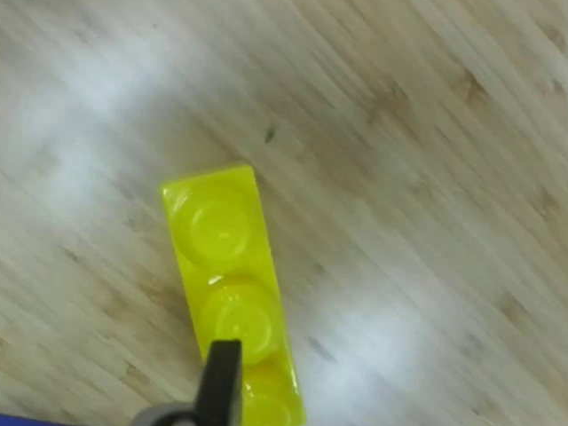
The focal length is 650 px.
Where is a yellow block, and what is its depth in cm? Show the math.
Position in the image: (223, 241)
Opposite edges: (191, 323), (281, 301)
Apparent span = √((281 - 191)² + (323 - 301)²) = 93 px
Real span ≈ 2.9 cm
Depth = focal length × real span / apparent span = 650 × 2.9 / 93 = 20.3 cm
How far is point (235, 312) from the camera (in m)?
0.20
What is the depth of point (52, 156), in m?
0.23
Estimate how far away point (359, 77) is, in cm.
24.2
